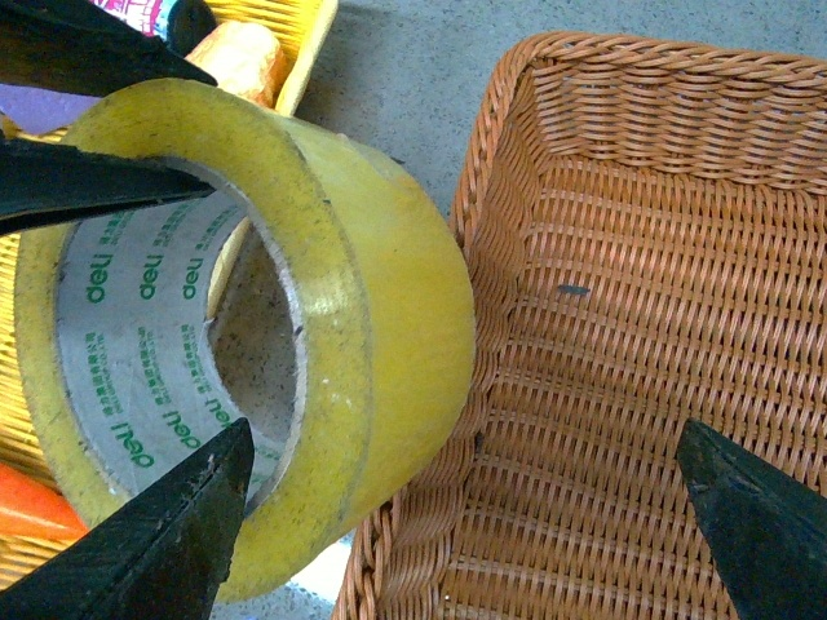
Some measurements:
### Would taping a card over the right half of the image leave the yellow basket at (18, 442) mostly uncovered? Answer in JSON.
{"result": "yes"}

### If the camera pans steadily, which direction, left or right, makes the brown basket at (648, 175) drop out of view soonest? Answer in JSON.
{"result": "left"}

